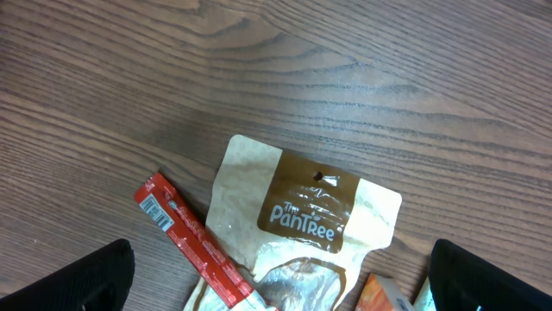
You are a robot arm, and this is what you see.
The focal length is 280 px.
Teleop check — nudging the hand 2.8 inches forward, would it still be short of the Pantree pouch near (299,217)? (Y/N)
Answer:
Y
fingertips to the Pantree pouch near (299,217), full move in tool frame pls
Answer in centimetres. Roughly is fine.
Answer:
right: 2 centimetres, down: 7 centimetres, forward: 11 centimetres
